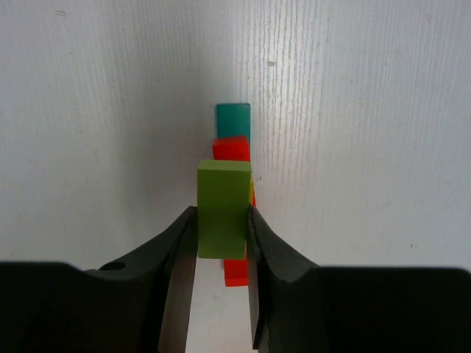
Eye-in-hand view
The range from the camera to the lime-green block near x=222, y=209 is 0.142 metres.
